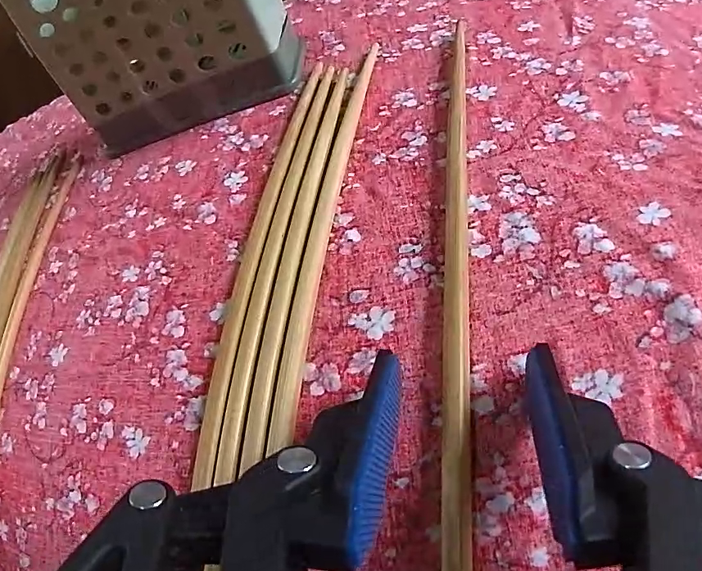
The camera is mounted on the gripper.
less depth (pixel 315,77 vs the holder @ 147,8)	the holder @ 147,8
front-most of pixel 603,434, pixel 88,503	pixel 603,434
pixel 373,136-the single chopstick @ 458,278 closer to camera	the single chopstick @ 458,278
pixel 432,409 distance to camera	0.132 m
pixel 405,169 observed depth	0.185 m
